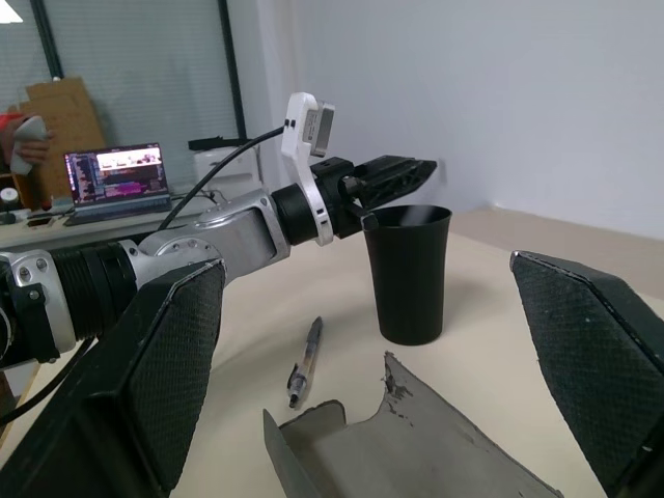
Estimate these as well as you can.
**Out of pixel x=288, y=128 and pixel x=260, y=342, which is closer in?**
pixel x=288, y=128

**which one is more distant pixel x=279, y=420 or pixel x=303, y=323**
pixel x=303, y=323

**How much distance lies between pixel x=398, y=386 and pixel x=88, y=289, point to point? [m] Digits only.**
0.205

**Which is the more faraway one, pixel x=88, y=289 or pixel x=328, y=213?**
pixel x=328, y=213

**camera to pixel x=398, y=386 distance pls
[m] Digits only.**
0.273

